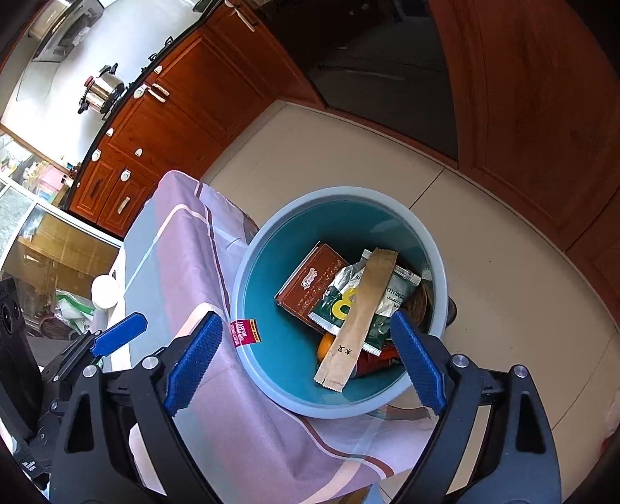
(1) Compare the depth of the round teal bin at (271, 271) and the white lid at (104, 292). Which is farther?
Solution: white lid
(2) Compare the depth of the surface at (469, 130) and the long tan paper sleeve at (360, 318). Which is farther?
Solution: surface at (469, 130)
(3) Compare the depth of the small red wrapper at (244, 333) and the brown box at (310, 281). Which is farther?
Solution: brown box
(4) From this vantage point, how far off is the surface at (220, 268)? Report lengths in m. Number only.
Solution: 0.308
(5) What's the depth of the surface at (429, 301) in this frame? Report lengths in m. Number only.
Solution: 0.280
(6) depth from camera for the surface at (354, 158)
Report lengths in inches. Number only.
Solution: 32.8
